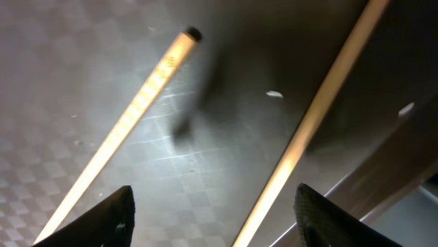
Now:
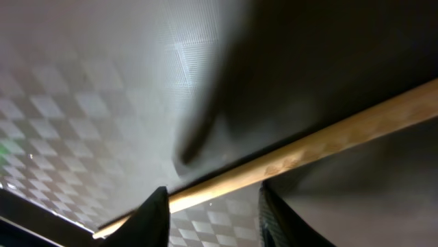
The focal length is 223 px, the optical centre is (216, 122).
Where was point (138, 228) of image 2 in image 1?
on the gripper
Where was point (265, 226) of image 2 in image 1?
on the gripper
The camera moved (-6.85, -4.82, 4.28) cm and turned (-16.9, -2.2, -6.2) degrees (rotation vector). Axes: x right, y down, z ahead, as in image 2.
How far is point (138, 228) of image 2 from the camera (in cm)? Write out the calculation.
Same point in image 1: it moves with the camera, so can't triangulate
Depth: about 6.3 cm
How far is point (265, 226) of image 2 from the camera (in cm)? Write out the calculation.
Same point in image 1: it moves with the camera, so can't triangulate
Depth: about 9.0 cm
